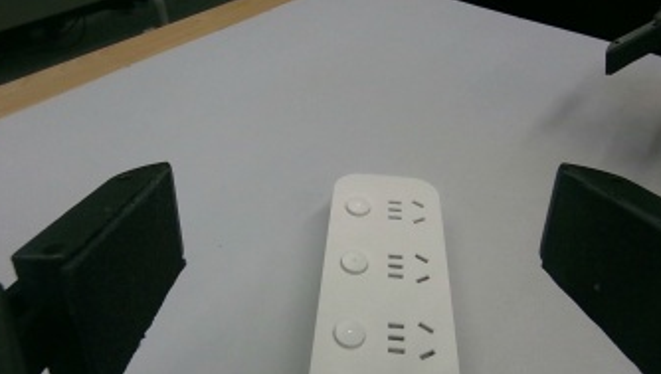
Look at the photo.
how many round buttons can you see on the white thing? three
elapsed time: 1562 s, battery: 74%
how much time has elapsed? 1562 seconds have elapsed.
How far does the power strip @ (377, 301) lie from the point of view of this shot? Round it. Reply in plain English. Close to 8 inches.
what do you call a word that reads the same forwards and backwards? it's called a palindrome.
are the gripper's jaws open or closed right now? open
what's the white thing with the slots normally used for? plugging in electrical devices
